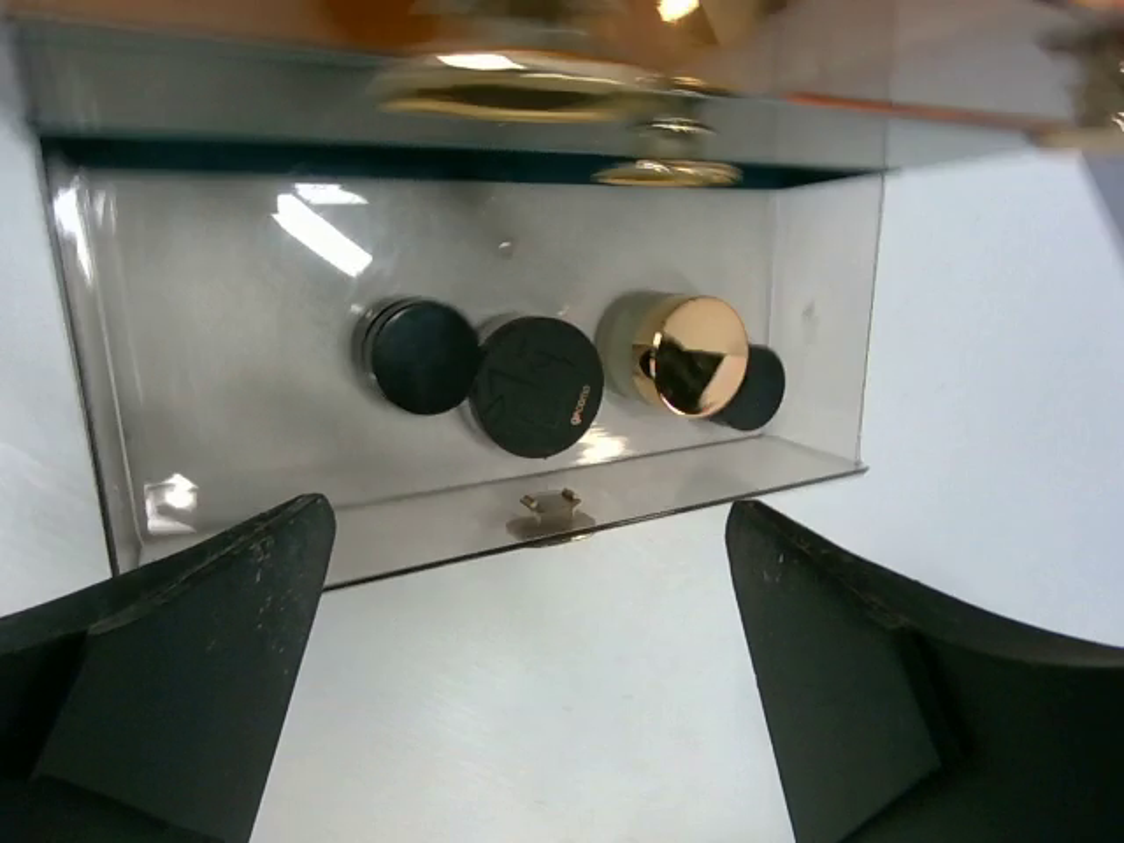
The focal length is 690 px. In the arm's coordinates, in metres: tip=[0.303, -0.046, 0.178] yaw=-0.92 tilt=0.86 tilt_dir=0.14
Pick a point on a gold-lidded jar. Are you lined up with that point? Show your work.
Gold-lidded jar: pixel (673, 350)
Spot straight below the gripper: (350, 417)
Error right in the image ≈ 0.128 m
Error up in the image ≈ 0.028 m
Image right, in the arm's axes = (cos(yaw), sin(yaw)) = (cos(-0.92), sin(-0.92)) = (0.606, -0.796)
Image up, in the arm's axes = (-sin(yaw), cos(yaw)) = (0.796, 0.606)
Move = error right · image right + error up · image up = 0.128 · (0.606, -0.796) + 0.028 · (0.796, 0.606) = (0.100, -0.085) m
Target = tip + move = (0.303, -0.046) + (0.100, -0.085) = (0.403, -0.131) m
Distance to move = √(0.100² + (-0.085)²) = 0.131 m
Lined up (within 0.02 m)? 0.131 ≥ 0.02, so no
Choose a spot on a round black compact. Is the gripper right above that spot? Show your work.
Round black compact: pixel (536, 394)
Spot straight below the gripper: (350, 417)
Error right in the image ≈ 0.072 m
Error up in the image ≈ 0.009 m
Image right, in the arm's axes = (cos(yaw), sin(yaw)) = (cos(-0.92), sin(-0.92)) = (0.606, -0.796)
Image up, in the arm's axes = (-sin(yaw), cos(yaw)) = (0.796, 0.606)
Move = error right · image right + error up · image up = 0.072 · (0.606, -0.796) + 0.009 · (0.796, 0.606) = (0.051, -0.052) m
Target = tip + move = (0.303, -0.046) + (0.051, -0.052) = (0.354, -0.098) m
Distance to move = √(0.051² + (-0.052)²) = 0.073 m
Lined up (within 0.02 m)? 0.073 ≥ 0.02, so no
